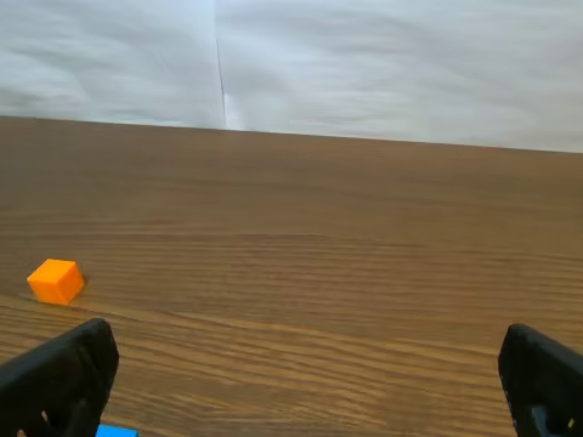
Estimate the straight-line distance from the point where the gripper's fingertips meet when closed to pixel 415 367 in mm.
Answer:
212

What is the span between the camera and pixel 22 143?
2.014 ft

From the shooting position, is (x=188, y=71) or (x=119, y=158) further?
(x=188, y=71)

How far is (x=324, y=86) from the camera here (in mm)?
585

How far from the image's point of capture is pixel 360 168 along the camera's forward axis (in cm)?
53.4

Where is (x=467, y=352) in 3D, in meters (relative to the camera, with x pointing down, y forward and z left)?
(0.099, 0.287, -0.130)

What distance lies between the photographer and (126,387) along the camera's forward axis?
0.269m

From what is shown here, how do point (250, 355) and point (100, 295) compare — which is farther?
point (100, 295)

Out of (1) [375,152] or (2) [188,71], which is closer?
(1) [375,152]

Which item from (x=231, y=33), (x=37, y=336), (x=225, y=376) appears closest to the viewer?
(x=225, y=376)

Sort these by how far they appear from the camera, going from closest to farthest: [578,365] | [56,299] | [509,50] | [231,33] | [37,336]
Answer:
[578,365] → [37,336] → [56,299] → [509,50] → [231,33]

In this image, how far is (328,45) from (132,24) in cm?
28.9

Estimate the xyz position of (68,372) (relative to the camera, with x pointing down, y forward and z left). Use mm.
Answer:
(31, 81, 45)

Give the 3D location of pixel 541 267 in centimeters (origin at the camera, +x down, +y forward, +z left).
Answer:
(4.7, 36.4, -23.6)

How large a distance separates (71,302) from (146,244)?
8.9 cm

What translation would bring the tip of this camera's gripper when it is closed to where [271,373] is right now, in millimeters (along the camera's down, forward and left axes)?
(77, 178, 18)

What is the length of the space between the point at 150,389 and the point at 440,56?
519 mm

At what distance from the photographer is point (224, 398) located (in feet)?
0.855

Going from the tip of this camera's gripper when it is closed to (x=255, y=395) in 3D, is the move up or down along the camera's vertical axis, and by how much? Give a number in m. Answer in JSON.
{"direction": "down", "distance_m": 0.086}

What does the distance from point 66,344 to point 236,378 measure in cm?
20.7

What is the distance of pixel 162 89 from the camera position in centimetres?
63.9

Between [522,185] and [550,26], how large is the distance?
8.02 inches

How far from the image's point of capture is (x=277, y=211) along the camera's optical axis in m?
0.451

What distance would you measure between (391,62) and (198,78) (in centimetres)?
28.9

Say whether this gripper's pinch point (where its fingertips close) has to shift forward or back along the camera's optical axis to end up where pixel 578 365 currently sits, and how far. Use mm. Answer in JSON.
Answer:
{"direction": "back", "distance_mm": 26}

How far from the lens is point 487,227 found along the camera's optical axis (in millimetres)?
419

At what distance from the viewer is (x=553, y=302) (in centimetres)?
32.8
